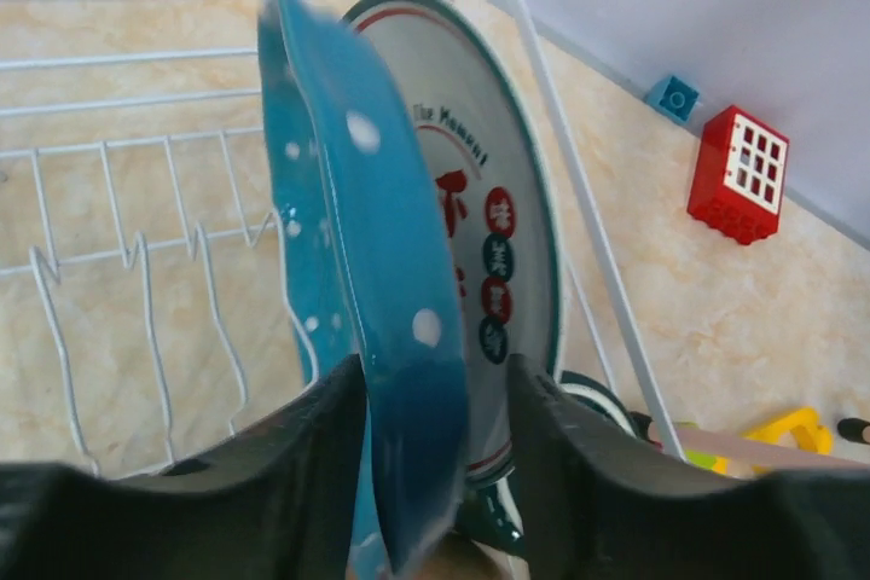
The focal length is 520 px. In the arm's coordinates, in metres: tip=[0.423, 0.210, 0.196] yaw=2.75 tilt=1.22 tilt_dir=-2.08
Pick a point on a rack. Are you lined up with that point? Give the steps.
Rack: pixel (47, 259)
Spot straight below the gripper: (438, 365)
Offset right in the image ≈ -0.167 m
Offset up in the image ≈ 0.077 m
Image right, in the arm's axes = (cos(yaw), sin(yaw)) = (cos(2.75), sin(2.75)) = (-0.924, 0.382)
Image up, in the arm's axes = (-sin(yaw), cos(yaw)) = (-0.382, -0.924)
Move = offset right · image right + offset up · image up = -0.167 · (-0.924, 0.382) + 0.077 · (-0.382, -0.924) = (0.125, -0.135) m
New position = tip + move = (0.423, 0.210) + (0.125, -0.135) = (0.548, 0.075) m
Distance to move = √(0.125² + (-0.135)²) = 0.184 m
Lined up (within 0.02 m)? 0.184 ≥ 0.02, so no
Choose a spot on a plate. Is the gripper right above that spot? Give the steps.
Plate: pixel (464, 109)
Spot straight below the gripper: (438, 365)
Offset right in the image ≈ 0.007 m
Offset up in the image ≈ 0.085 m
Image right, in the arm's axes = (cos(yaw), sin(yaw)) = (cos(2.75), sin(2.75)) = (-0.924, 0.382)
Image up, in the arm's axes = (-sin(yaw), cos(yaw)) = (-0.382, -0.924)
Move = offset right · image right + offset up · image up = 0.007 · (-0.924, 0.382) + 0.085 · (-0.382, -0.924) = (-0.039, -0.076) m
New position = tip + move = (0.423, 0.210) + (-0.039, -0.076) = (0.384, 0.134) m
Distance to move = √((-0.039)² + (-0.076)²) = 0.085 m
Lined up (within 0.02 m)? 0.085 ≥ 0.02, so no
